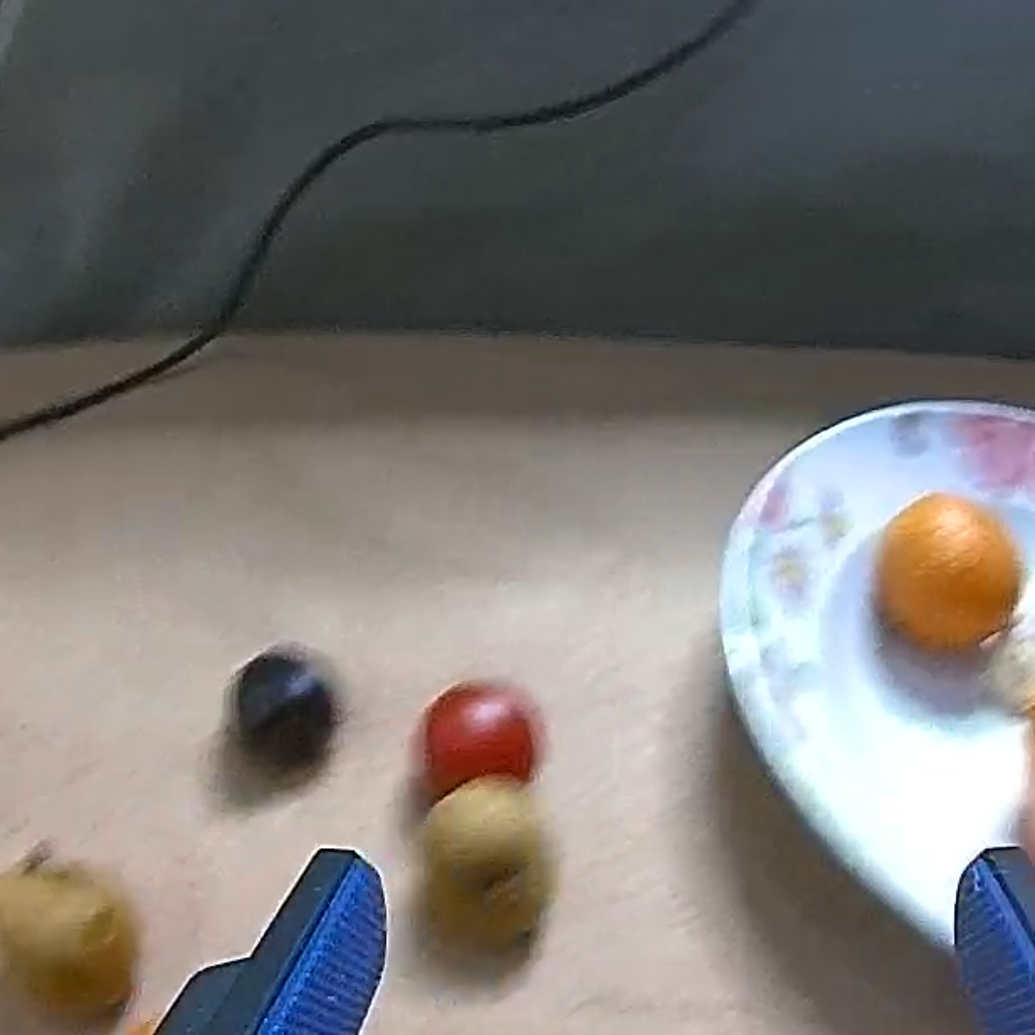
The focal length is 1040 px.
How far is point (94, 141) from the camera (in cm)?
24.0
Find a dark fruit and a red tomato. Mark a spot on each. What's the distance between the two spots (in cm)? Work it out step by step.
Dark fruit: pixel (284, 708), depth ≈ 19.0 cm
Red tomato: pixel (483, 736), depth ≈ 19.1 cm
Offset in the image plane ≈ 4.0 cm
Depth offset = 19.1 - 19.0 = 0.1 cm
Total distance = √(offset in the image plane² + depth offset²) = √(4.0² + 0.1²) = 4.0 cm
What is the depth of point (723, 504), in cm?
27.7
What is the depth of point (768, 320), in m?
0.334
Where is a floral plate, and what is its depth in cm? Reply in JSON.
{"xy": [793, 640], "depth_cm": 21.8}
